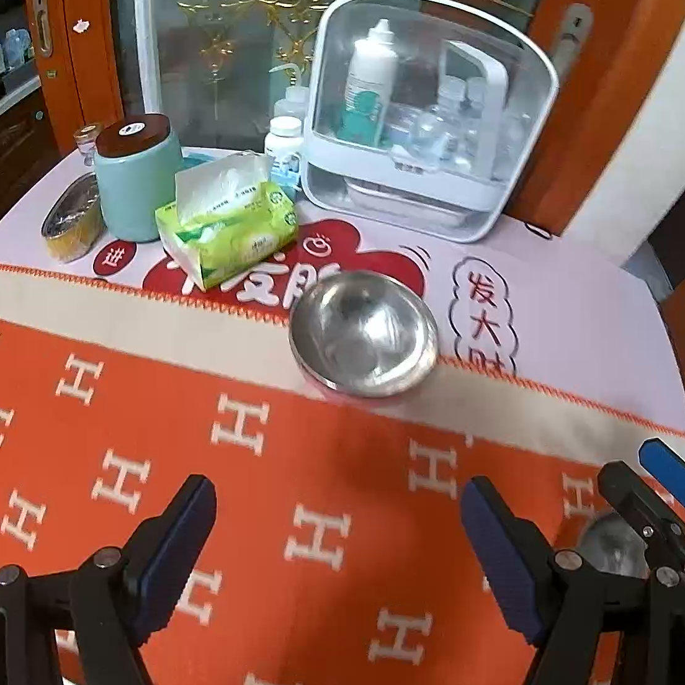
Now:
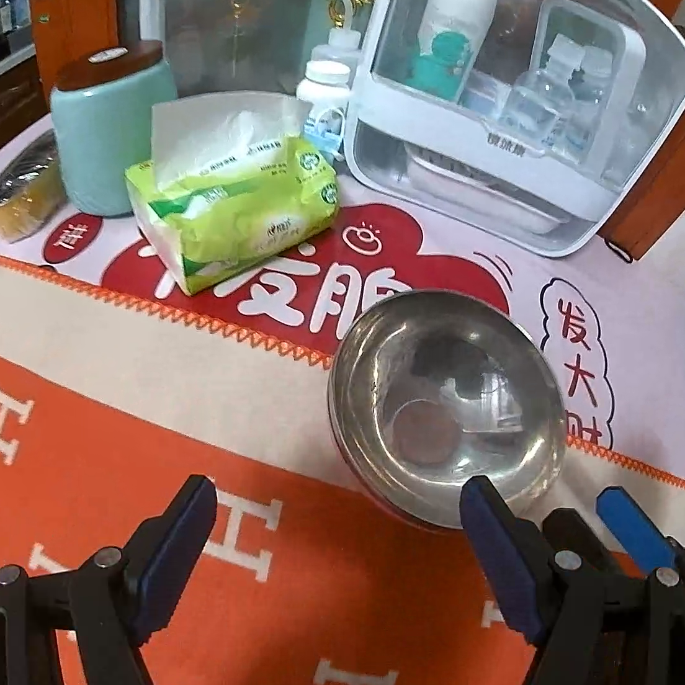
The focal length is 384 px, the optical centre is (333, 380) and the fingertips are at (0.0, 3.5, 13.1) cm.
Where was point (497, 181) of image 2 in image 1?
[408, 194]
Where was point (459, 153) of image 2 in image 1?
[377, 178]
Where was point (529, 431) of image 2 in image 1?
[413, 346]
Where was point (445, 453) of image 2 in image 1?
[367, 368]
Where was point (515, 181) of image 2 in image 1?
[421, 192]
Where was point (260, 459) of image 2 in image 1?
[255, 381]
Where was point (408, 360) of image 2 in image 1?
[335, 311]
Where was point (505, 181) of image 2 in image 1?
[414, 193]
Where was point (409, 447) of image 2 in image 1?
[344, 366]
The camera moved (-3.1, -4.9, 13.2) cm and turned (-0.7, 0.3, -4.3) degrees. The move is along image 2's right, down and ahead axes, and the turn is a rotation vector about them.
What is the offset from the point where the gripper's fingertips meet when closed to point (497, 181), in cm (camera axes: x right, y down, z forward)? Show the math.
In image 1: (408, 194)
Lens distortion: too large to triangulate
Depth ~ 25.5 cm
Right of the camera ~ 13.0 cm
Down from the camera ~ -15.8 cm
Offset = (right, down, depth) - fingertips = (13.0, -15.8, 25.5) - (0.0, 3.5, 13.1) = (13.0, -19.3, 12.4) cm
Would closing now pinch that exact spot? no
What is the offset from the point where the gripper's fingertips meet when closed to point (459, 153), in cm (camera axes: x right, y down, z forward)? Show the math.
In image 1: (377, 178)
Lens distortion: too large to triangulate
Depth ~ 23.4 cm
Right of the camera ~ 9.2 cm
Down from the camera ~ -16.6 cm
Offset = (right, down, depth) - fingertips = (9.2, -16.6, 23.4) - (0.0, 3.5, 13.1) = (9.2, -20.1, 10.3) cm
Would closing now pinch that exact spot? no
